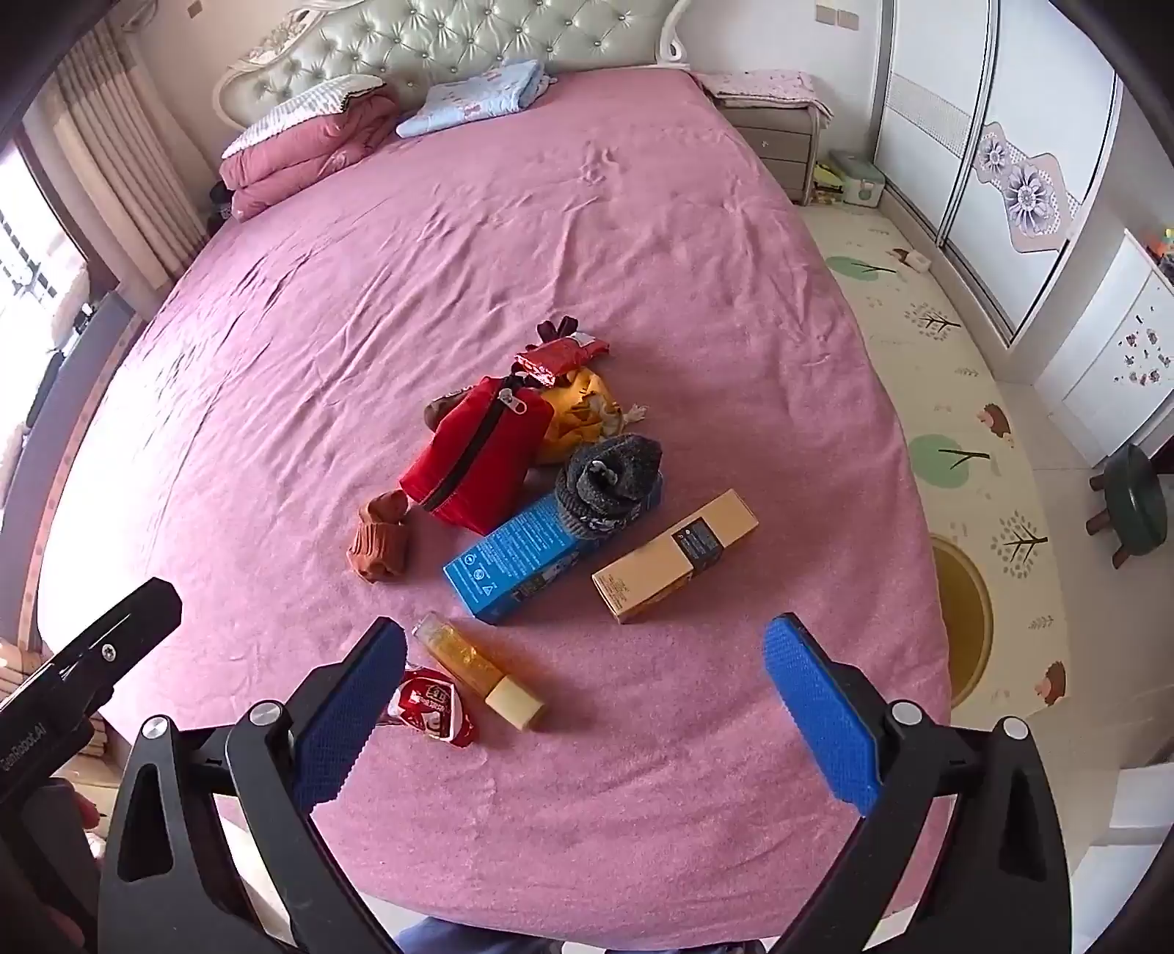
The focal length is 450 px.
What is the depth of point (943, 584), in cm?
58.6
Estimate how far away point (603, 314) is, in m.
0.487
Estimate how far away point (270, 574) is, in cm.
40.2
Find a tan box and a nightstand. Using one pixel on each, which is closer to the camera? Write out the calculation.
Tan box: at (642, 577), depth ≈ 31.0 cm
Nightstand: at (784, 137), depth ≈ 115.0 cm
Depths: 31.0 < 115.0
Closer to the camera: tan box
